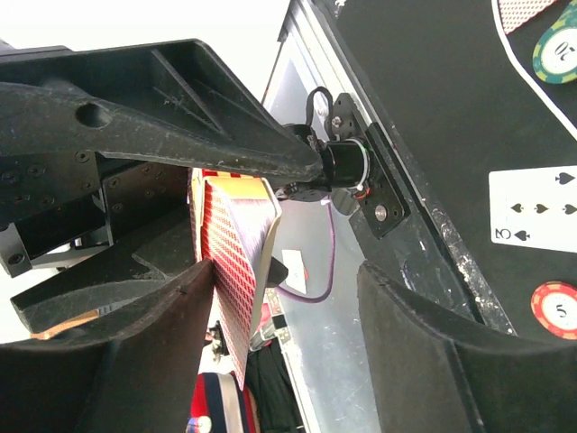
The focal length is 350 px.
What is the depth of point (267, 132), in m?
0.14
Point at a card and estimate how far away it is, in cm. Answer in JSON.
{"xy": [532, 200], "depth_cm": 28.2}
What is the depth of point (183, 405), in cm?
10.6
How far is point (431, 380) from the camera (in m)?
0.07
